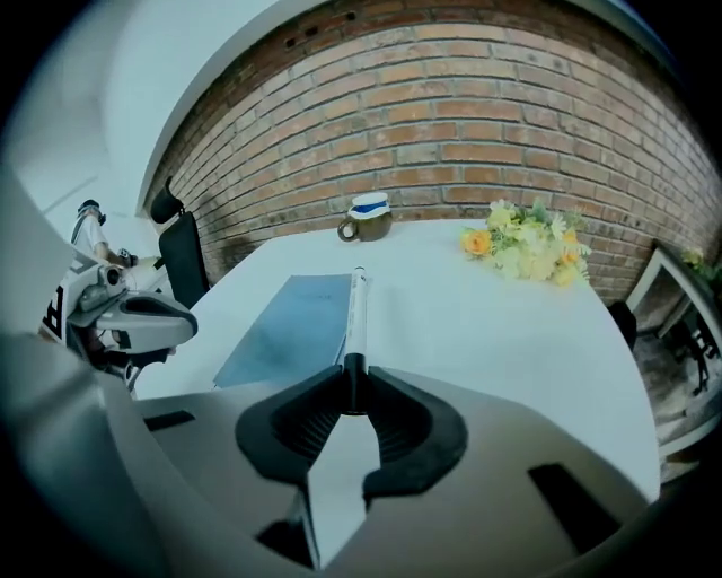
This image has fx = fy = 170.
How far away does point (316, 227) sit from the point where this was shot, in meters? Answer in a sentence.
Looking through the camera, point (316, 227) is about 0.645 m away.
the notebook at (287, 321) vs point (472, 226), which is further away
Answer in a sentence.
Measured from the camera, the farther of the notebook at (287, 321) and point (472, 226) is point (472, 226).
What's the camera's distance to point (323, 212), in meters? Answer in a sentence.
From the viewpoint of this photo, point (323, 212) is 0.593 m away.
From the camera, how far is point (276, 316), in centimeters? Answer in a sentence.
The distance from the camera to point (276, 316) is 23.7 cm.
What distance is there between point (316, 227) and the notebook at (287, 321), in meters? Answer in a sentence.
Point (316, 227) and the notebook at (287, 321) sit about 0.507 m from each other.
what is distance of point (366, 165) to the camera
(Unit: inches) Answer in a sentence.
The range from the camera to point (366, 165) is 17.7 in.
